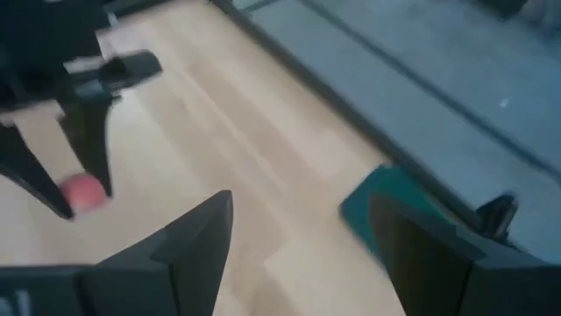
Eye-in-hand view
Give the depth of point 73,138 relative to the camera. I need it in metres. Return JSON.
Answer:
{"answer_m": 0.211}
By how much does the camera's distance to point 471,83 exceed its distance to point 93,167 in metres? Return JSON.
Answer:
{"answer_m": 1.571}
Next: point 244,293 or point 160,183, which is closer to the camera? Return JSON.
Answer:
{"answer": "point 244,293"}
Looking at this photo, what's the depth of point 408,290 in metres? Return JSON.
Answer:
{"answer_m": 0.082}
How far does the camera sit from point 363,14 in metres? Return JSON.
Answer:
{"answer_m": 2.118}
